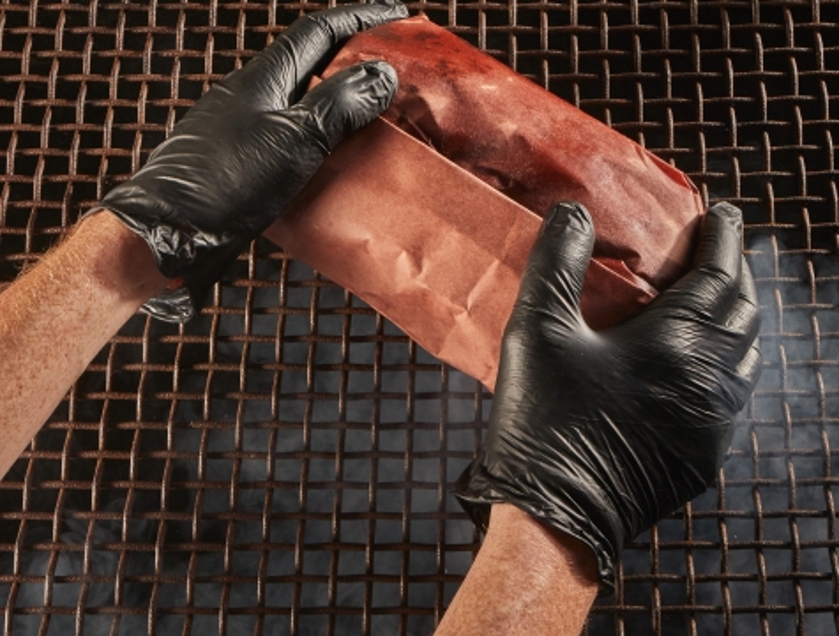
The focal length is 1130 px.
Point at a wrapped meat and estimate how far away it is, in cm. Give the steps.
Pixel: (481, 198)
Opposite edges: (318, 174), (693, 234)
Apparent size = √((693 − 318)² + (234 − 174)²) = 380 px
Real size ≈ 19.8 cm
Distance = focal length × real size ÷ apparent size = 1130 × 19.8 ÷ 380 = 58.9 cm
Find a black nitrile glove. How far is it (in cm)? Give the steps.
Pixel: (617, 391)
Opposite edges: (536, 514), (733, 207)
Apparent size = √((733 − 536)² + (514 − 207)²) = 365 px
Real size ≈ 18.4 cm
Distance = focal length × real size ÷ apparent size = 1130 × 18.4 ÷ 365 = 57.0 cm
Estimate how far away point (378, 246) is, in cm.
59.7
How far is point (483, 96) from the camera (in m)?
0.592
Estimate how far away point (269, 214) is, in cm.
61.3
